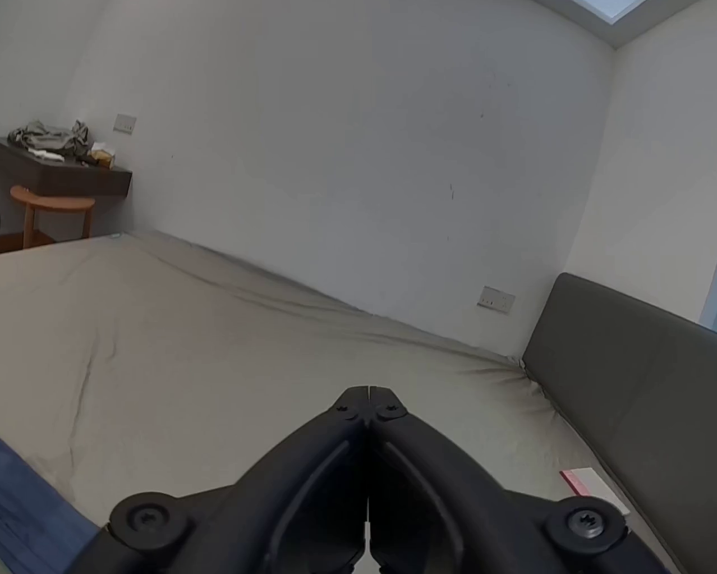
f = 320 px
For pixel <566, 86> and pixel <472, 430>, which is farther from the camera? pixel <566, 86>
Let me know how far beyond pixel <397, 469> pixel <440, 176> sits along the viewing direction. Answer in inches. 48.6in
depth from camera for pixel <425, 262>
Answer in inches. 55.2in
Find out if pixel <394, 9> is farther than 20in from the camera yes
